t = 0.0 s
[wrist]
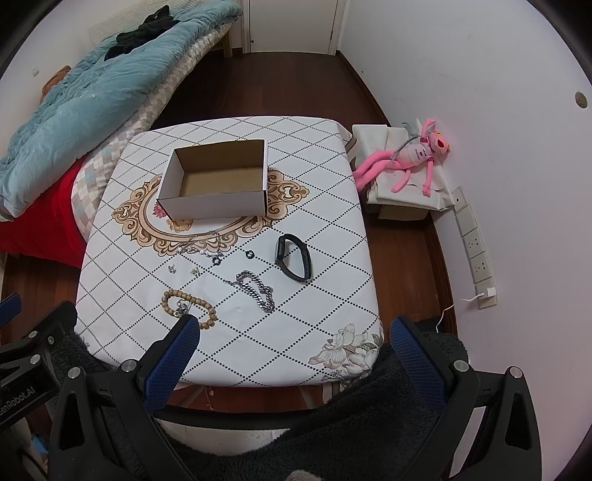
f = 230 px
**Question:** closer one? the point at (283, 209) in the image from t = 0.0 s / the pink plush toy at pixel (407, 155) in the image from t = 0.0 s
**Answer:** the point at (283, 209) in the image from t = 0.0 s

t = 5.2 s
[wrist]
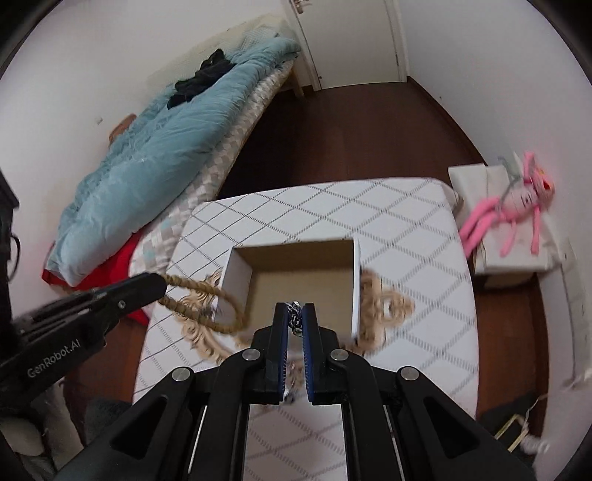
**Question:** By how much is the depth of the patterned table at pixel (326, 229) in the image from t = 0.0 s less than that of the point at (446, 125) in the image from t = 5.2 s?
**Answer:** 69 cm

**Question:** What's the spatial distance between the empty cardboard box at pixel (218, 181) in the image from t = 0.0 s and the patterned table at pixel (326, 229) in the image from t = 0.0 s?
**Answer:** 22 cm

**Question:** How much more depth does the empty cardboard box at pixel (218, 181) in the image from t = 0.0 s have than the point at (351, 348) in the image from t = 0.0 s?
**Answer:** 9 cm

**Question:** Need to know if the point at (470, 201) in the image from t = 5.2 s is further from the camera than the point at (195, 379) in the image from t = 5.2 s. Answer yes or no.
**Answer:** yes

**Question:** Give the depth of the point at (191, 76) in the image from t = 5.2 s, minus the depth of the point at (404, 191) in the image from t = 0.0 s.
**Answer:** 41 cm

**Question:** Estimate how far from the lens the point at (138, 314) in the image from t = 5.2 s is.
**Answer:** 51 cm

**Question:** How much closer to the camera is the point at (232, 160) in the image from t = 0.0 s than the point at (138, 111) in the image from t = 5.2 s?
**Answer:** 119 cm

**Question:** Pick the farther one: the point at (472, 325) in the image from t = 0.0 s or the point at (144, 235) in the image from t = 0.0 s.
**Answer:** the point at (472, 325) in the image from t = 0.0 s

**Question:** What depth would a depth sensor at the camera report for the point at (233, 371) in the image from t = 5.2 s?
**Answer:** 7 cm

